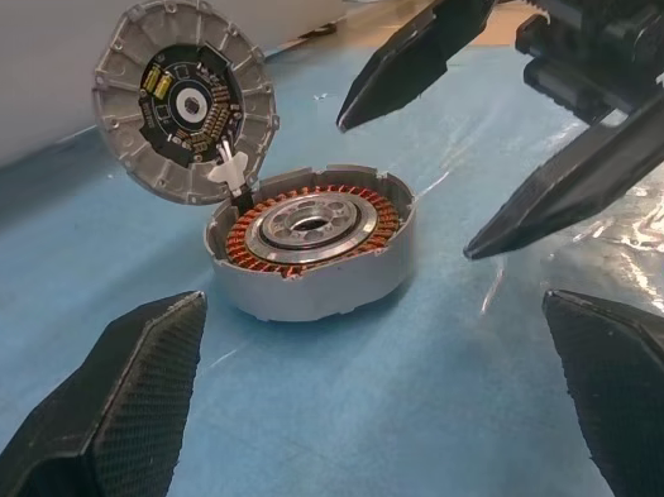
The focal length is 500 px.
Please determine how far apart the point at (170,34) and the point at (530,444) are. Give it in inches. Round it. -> 8
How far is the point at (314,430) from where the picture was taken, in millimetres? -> 166
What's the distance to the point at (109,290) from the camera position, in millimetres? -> 269
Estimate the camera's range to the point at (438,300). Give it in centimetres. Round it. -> 21
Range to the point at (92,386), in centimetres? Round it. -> 7
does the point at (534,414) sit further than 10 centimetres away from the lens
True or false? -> true
